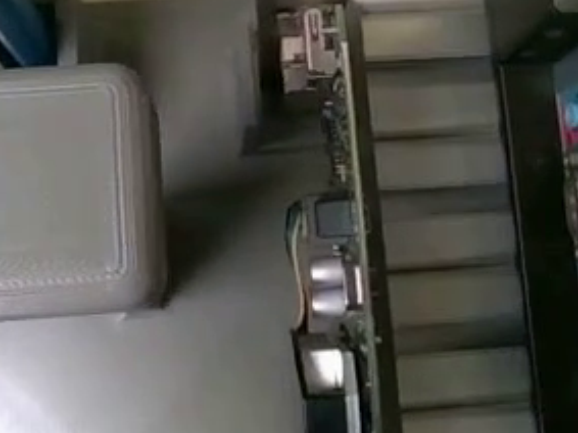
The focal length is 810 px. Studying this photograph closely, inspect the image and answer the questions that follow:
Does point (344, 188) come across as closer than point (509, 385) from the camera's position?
Yes

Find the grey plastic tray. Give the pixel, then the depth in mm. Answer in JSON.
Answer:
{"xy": [31, 193], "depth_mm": 88}

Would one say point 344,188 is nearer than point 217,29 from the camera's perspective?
Yes

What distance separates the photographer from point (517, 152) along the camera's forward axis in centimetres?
22.8

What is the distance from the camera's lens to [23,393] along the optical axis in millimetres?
221

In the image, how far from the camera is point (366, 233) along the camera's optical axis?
15.5 cm

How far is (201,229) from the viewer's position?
0.754ft

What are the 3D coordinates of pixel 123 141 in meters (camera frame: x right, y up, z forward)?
(-0.018, 0.008, 0.089)

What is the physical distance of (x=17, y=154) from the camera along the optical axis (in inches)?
3.47

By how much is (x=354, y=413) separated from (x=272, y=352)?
7.7 cm

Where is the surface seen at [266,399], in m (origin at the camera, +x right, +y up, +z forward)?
(-0.006, -0.051, 0.226)

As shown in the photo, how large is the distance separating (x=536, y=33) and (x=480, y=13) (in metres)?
0.044

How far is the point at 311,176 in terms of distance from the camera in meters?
0.234

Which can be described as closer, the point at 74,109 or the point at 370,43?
the point at 74,109

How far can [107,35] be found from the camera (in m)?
0.234

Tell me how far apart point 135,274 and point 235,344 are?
0.465ft

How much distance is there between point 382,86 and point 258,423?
0.105m

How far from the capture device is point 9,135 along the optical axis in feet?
0.290
